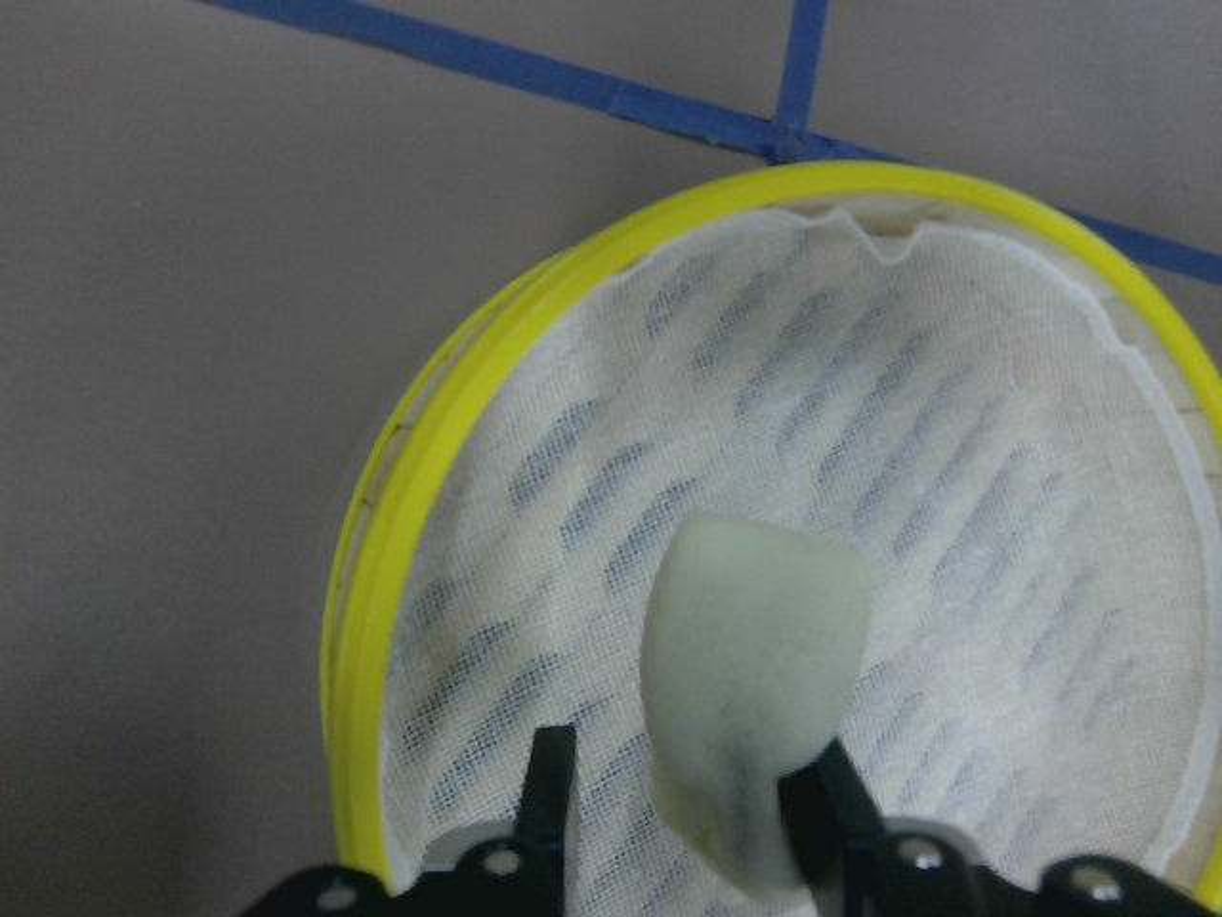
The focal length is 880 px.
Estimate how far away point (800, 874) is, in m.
0.146
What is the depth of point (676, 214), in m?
0.185
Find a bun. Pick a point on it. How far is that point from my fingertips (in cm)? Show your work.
Where the fingertips would meet: at (684, 778), depth ≈ 16.0 cm
Bun: at (755, 650), depth ≈ 15.4 cm
Ahead = object depth - fingertip depth = 15.4 - 16.0 = -0.6 cm
Right of the fingertips ≈ 1.2 cm
Down from the fingertips ≈ -2.5 cm
Distance = √(ahead² + right² + down²) = √((-0.6)² + 1.2² + (-2.5)²) = 2.8 cm
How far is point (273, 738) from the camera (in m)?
0.199
